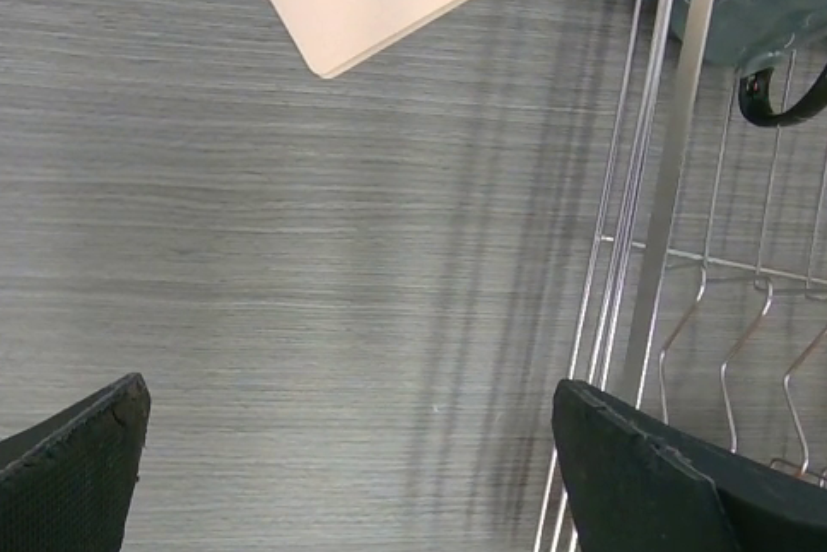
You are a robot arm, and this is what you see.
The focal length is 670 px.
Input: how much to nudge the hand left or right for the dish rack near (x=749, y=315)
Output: right by 21.1 centimeters
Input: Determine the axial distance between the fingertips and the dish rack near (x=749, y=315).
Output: 14.7 centimeters
